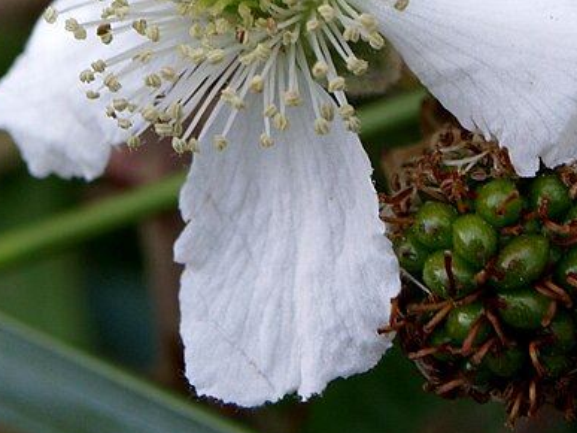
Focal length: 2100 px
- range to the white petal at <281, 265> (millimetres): 87
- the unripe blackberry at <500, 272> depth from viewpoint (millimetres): 83
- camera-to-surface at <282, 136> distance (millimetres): 88
